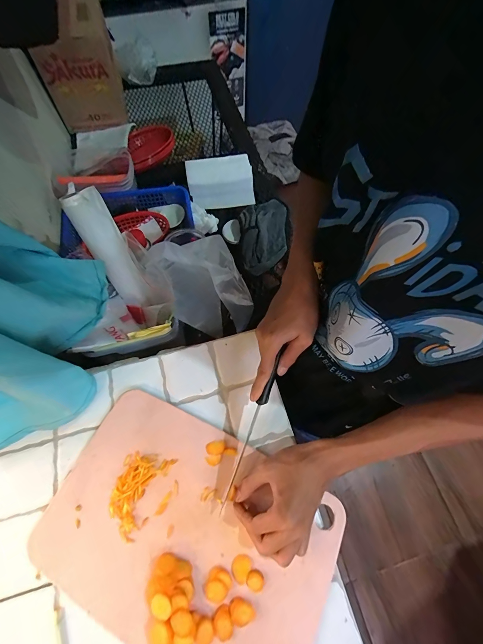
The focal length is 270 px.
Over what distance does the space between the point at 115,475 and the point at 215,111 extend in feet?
4.868

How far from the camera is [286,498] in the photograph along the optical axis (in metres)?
0.299

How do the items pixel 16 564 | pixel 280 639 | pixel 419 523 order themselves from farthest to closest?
1. pixel 419 523
2. pixel 16 564
3. pixel 280 639

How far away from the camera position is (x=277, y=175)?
48.29 inches

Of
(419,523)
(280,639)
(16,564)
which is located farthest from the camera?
(419,523)

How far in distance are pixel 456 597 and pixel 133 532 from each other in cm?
142.4

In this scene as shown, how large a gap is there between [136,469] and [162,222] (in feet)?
1.964

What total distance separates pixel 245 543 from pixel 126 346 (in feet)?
1.094

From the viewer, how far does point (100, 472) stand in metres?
0.364

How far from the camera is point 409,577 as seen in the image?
3.495 ft

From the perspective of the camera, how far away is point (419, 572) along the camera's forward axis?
1067 millimetres

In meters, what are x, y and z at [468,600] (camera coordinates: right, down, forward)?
(0.862, 1.058, 1.022)

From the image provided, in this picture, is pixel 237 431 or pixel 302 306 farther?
pixel 237 431

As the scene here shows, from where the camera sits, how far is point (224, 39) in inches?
54.48

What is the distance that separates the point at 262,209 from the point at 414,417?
643 mm

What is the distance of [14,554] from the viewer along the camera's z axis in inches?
13.08

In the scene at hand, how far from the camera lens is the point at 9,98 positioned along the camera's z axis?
1.927 feet

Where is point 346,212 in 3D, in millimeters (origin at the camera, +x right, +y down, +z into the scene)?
(96, -101, 247)

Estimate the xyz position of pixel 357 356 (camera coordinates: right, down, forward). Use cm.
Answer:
(12.9, 3.9, 30.1)

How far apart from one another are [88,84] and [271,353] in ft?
3.146

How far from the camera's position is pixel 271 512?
0.300 m

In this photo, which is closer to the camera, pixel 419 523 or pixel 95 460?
pixel 95 460

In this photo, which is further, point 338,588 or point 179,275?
point 179,275
